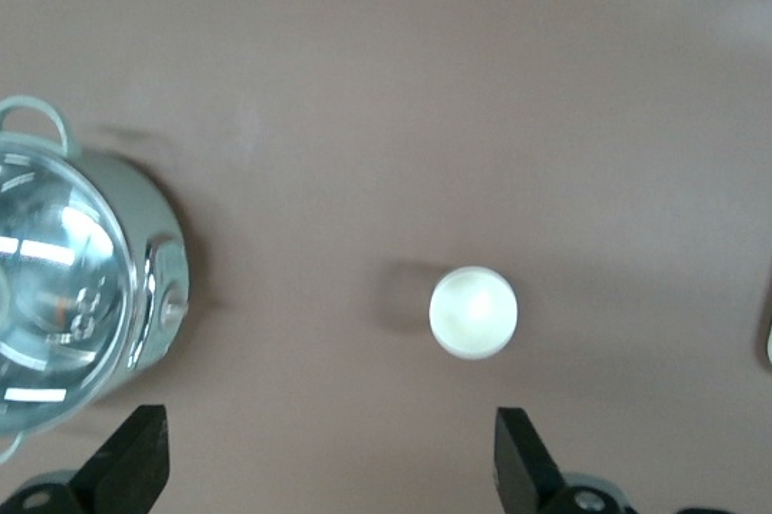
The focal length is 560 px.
1. Where's the pot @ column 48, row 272 relative to the claw, left or right?
Left.
2. Report the depth value at the pot.
Roughly 507 mm.
